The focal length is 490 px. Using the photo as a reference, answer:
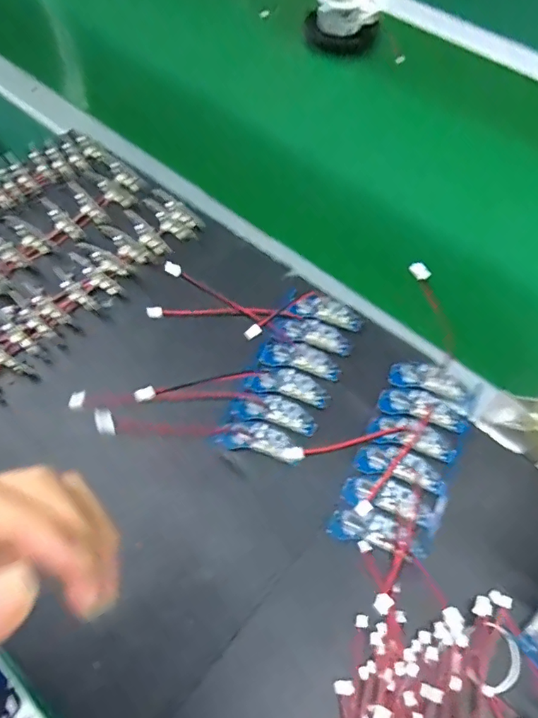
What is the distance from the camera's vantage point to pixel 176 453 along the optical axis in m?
0.39

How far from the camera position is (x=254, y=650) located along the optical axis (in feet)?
1.04

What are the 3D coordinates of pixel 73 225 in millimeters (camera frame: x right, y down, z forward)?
(-189, -129, 494)

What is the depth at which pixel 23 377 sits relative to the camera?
16.46 inches

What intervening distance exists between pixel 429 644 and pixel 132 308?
1.169ft

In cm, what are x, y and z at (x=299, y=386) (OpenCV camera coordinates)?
(2.6, 2.3, 39.8)

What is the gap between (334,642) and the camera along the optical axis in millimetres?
311

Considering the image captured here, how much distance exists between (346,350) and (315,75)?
0.52 m

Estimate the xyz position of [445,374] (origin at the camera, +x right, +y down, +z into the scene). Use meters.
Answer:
(0.145, 0.013, 0.393)

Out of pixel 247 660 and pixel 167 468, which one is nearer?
pixel 247 660

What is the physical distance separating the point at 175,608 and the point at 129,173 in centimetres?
41.3

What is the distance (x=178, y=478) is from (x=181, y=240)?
0.771 ft

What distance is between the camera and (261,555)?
1.123 ft

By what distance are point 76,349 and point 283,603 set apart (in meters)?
0.27

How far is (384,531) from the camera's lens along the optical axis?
0.34 m

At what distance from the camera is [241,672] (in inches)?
12.35

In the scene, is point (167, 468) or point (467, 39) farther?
point (467, 39)

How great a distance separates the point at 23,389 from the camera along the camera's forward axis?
42.0 centimetres

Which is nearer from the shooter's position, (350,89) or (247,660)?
(247,660)

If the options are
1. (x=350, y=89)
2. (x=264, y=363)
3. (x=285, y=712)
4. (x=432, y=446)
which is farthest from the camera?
(x=350, y=89)

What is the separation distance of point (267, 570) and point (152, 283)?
27.2 centimetres

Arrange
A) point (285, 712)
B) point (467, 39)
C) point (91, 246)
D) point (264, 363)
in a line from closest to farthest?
point (285, 712), point (264, 363), point (91, 246), point (467, 39)

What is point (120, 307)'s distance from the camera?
1.492 feet
